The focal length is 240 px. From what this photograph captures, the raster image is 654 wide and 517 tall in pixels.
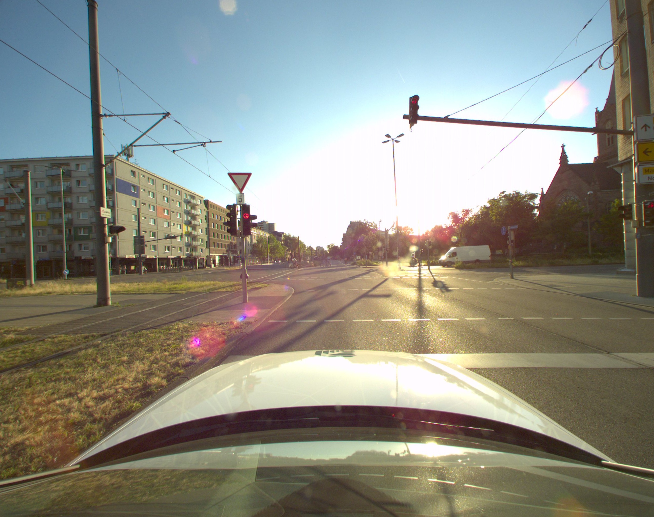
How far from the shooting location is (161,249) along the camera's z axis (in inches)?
2131

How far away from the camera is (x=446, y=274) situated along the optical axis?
20.0m

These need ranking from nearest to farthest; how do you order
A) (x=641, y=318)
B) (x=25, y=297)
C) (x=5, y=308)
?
(x=641, y=318)
(x=5, y=308)
(x=25, y=297)

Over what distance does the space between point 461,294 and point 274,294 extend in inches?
298

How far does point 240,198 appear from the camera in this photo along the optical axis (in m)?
8.80

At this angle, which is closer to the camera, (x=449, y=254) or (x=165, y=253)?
(x=449, y=254)

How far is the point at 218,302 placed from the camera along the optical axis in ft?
29.6

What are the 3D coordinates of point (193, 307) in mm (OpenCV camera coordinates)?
(-4685, 1677, 8307)

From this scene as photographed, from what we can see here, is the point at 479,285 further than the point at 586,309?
Yes

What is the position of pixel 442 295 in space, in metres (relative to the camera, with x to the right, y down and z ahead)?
(4.35, 1.49, 9.64)

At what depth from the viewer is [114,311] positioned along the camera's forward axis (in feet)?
26.5

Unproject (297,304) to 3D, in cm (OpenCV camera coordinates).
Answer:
(-118, 158, 836)

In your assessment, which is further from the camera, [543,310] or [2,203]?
[2,203]

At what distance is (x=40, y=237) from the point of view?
43.4m

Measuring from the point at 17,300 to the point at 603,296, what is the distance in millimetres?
23877

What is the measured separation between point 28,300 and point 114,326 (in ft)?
29.2

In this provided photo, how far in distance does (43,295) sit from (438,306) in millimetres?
18099

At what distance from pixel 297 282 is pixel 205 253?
67119 mm

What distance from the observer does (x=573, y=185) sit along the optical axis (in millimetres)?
65908

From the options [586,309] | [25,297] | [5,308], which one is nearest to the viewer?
[586,309]

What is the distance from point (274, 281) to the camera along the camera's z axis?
17.2m

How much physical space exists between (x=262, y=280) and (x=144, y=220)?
45.7 metres

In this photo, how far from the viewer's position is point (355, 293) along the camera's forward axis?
34.6 feet
